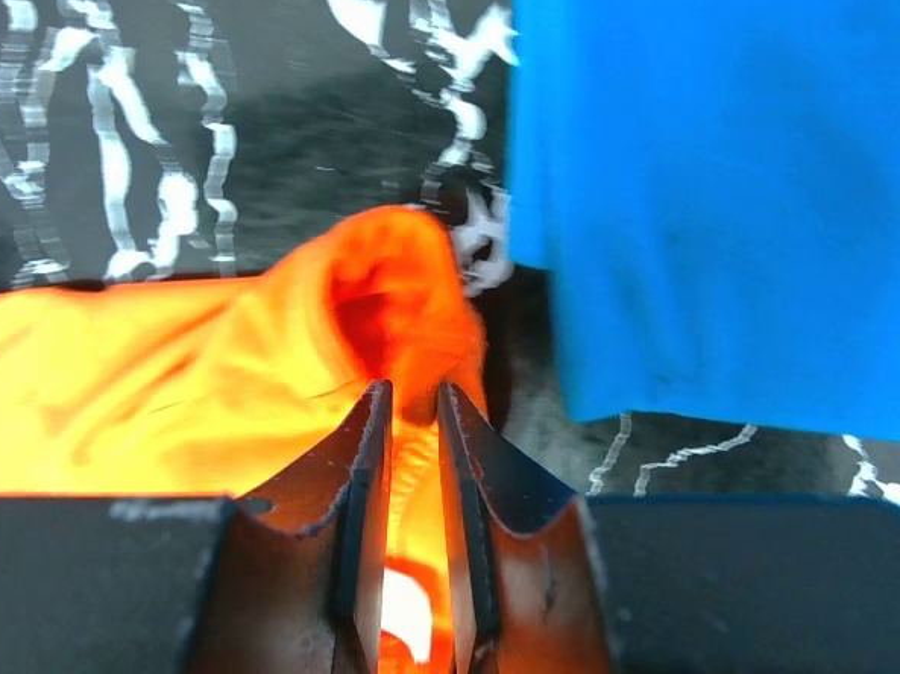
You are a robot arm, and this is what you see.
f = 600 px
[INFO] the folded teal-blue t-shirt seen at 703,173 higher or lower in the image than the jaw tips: higher
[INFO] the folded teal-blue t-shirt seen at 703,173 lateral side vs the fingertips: right
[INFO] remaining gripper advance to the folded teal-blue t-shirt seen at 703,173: 2.0 centimetres
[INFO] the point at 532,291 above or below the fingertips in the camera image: above
